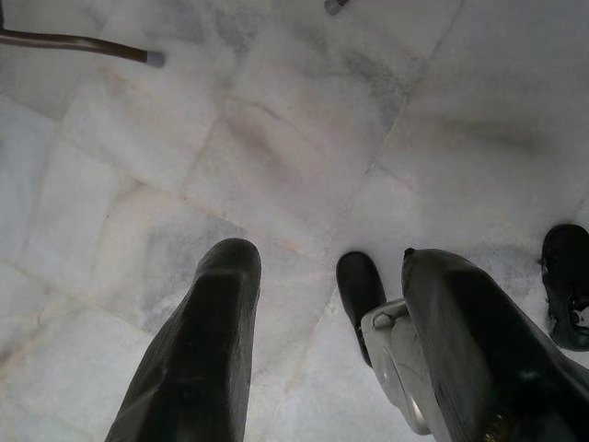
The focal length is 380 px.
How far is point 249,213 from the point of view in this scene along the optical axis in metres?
0.663

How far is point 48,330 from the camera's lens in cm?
71.1

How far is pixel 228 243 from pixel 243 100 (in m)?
0.621

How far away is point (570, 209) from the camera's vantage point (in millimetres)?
600

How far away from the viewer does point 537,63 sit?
0.604 meters

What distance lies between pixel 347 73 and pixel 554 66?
0.338 meters

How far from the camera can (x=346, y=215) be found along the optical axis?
0.643 m

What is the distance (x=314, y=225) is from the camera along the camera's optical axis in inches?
25.56

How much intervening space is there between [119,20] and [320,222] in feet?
1.771

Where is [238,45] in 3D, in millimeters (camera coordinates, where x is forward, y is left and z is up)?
(664, 105, 316)

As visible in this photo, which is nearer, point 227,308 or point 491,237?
point 227,308

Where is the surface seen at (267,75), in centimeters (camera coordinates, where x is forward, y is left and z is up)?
(65.9, 5.3, 25.9)

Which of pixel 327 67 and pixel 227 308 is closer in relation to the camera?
pixel 227 308

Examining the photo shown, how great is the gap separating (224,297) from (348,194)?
0.589 meters

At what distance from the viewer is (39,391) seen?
714 mm

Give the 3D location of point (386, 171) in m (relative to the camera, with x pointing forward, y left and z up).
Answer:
(0.635, -0.153, 0.084)

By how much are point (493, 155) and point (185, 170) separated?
538mm

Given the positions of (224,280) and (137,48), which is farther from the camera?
(137,48)

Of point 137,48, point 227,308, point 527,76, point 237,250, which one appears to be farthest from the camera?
point 137,48

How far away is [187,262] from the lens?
2.222 feet

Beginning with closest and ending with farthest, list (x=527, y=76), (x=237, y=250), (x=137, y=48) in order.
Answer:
(x=237, y=250) < (x=527, y=76) < (x=137, y=48)

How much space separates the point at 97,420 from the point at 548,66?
1021 millimetres

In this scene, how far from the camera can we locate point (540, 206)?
60.5cm
